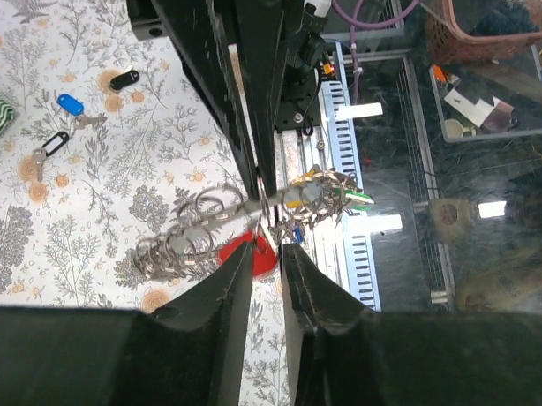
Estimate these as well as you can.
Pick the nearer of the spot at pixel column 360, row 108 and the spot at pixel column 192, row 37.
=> spot at pixel column 192, row 37
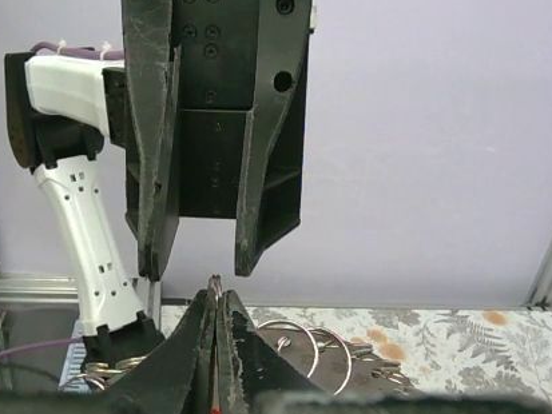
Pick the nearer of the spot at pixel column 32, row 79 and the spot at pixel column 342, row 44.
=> spot at pixel column 32, row 79
